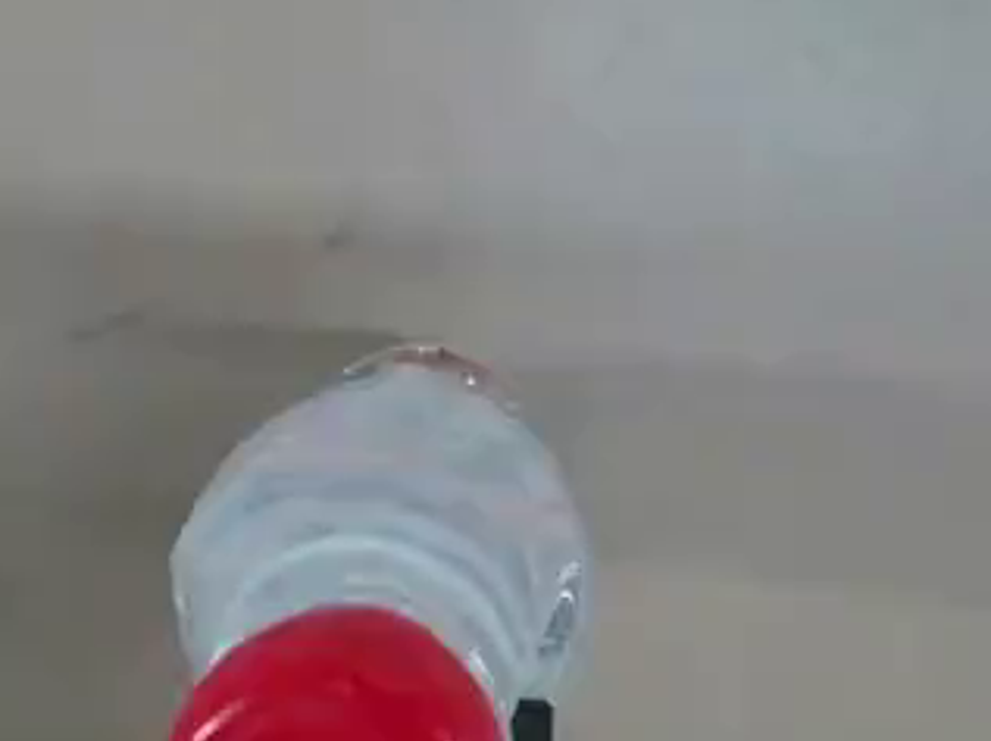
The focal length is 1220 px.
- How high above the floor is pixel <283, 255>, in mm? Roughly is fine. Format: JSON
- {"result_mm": 0}
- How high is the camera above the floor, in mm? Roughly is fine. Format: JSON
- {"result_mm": 365}
